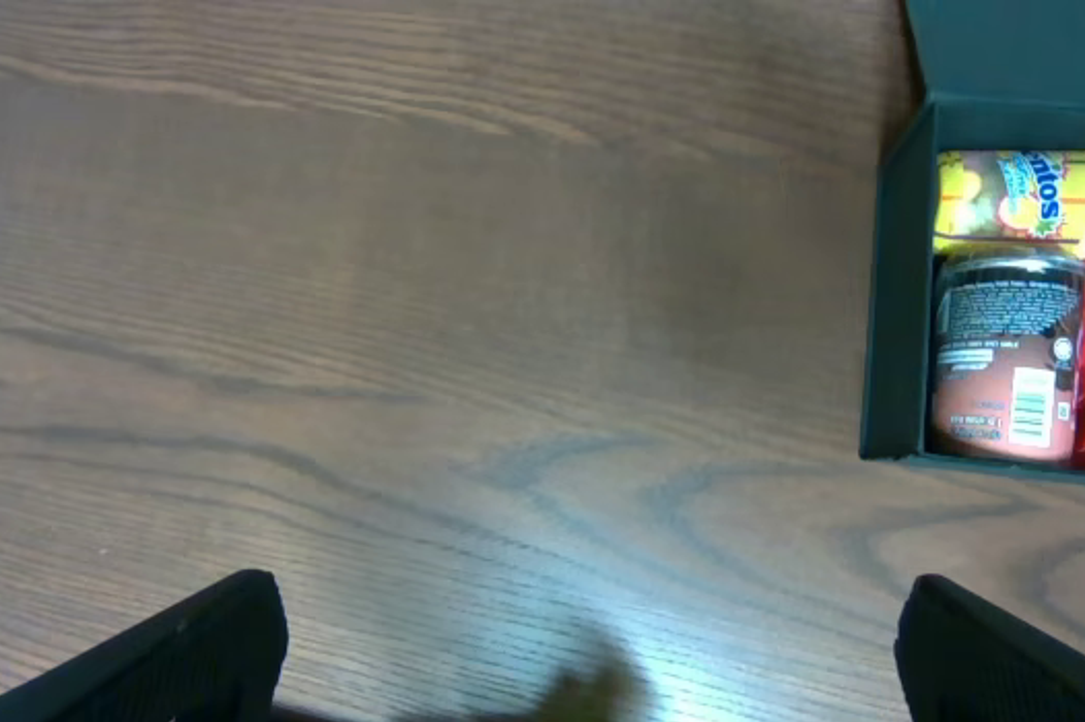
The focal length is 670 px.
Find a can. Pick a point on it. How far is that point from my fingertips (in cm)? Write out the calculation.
Where the fingertips would meet: pixel (577, 609), depth ~ 9.5 cm
Can: pixel (1007, 296), depth ~ 33.2 cm
Ahead = object depth - fingertip depth = 33.2 - 9.5 = 23.7 cm
Right of the fingertips ~ 21.2 cm
Down from the fingertips ~ -7.2 cm
Distance = sqrt(ahead**2 + right**2 + down**2) = sqrt(23.7**2 + 21.2**2 + (-7.2)**2) = 32.6 cm
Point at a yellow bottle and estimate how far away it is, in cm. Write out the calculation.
Pixel: (1017, 197)
Edge pixels: (1031, 241), (1036, 150)
Size in the image = sqrt((1036 - 1031)**2 + (241 - 150)**2) = 91 px
Real size ~ 4.9 cm
Distance = focal length * real size / size in the image = 670 * 4.9 / 91 = 36.1 cm
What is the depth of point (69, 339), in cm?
45.9
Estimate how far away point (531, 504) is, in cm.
40.7
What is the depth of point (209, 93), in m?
0.475
